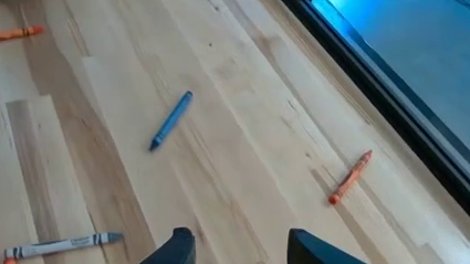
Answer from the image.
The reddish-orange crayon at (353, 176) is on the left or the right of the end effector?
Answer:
Right.
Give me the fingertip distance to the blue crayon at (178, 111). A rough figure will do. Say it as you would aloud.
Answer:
Twelve inches.
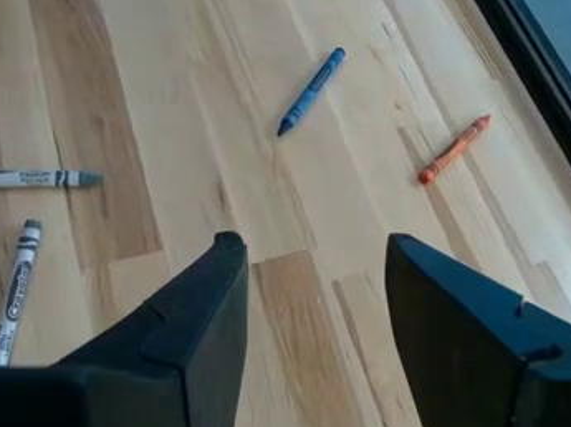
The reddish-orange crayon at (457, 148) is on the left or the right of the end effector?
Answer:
Right.
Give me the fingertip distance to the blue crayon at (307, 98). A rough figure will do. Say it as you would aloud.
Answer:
Ten inches.
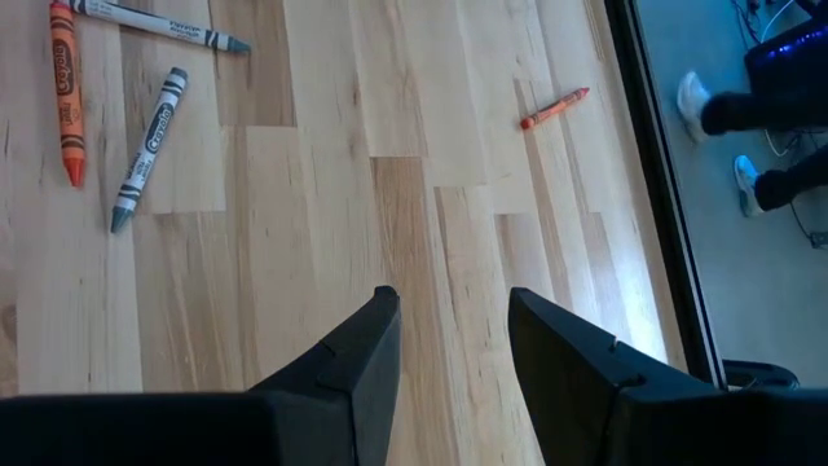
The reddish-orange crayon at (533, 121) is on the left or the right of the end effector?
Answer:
Right.
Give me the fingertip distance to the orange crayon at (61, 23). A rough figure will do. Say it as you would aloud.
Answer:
Ten inches.
